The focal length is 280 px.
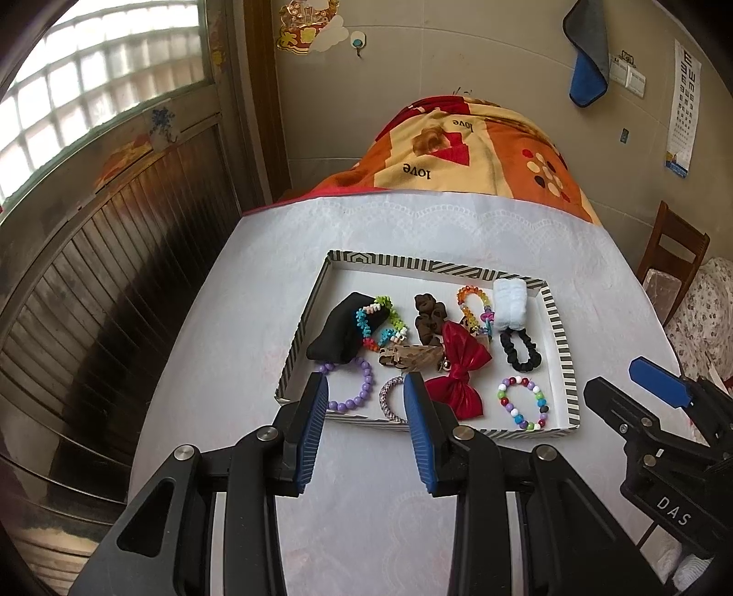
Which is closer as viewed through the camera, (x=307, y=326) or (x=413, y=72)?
(x=307, y=326)

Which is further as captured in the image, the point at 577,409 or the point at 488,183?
the point at 488,183

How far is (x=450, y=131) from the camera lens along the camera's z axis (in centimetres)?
53.6

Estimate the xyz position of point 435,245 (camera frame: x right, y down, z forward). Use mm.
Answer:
(106, -96, 416)

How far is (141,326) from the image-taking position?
36.1cm

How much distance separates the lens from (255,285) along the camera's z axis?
395 mm

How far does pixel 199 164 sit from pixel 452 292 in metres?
0.533

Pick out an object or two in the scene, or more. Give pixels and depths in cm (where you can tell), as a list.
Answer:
- glossy red satin bow [461,372]: 27.7 cm
- purple round-bead bracelet [355,390]
- pale blue fluffy scrunchie [510,305]: 32.8 cm
- brown ruffled scrunchie [429,319]: 33.7 cm
- black scrunchie [520,351]: 32.5 cm
- white embossed tablecloth [257,294]: 38.6 cm

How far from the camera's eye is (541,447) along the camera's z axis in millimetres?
65

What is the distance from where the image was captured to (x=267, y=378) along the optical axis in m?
0.304

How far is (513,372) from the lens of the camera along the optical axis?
12.02 inches

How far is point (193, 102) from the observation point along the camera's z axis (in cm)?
34.8

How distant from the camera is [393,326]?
35.0 centimetres

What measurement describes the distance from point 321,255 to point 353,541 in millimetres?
381

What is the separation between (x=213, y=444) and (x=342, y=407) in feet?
0.499

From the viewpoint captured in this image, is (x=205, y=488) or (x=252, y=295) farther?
(x=252, y=295)

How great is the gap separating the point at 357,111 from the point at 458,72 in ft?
0.929

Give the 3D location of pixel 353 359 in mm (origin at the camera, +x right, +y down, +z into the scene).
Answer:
(-14, 59, 320)
